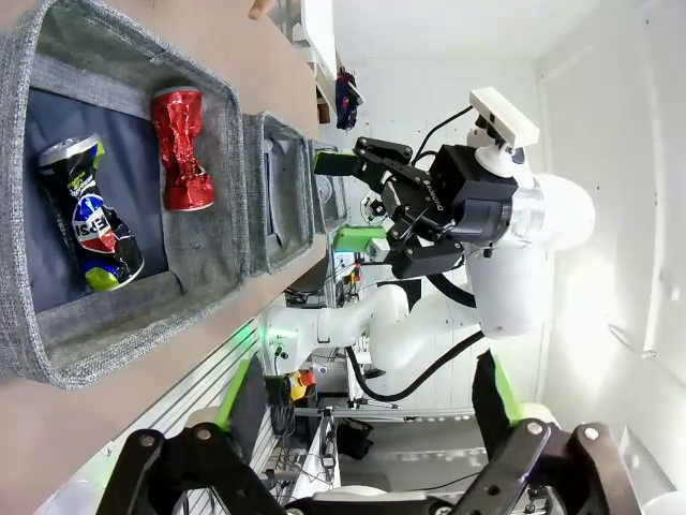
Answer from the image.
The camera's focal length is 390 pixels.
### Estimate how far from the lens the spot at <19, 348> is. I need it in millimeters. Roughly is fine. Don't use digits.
one hundred forty-six millimetres

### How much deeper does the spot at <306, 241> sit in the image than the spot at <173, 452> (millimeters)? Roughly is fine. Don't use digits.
six hundred sixty-three millimetres

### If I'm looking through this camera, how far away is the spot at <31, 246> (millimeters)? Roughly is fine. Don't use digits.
two hundred seven millimetres

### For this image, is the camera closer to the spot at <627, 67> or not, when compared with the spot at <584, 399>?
yes

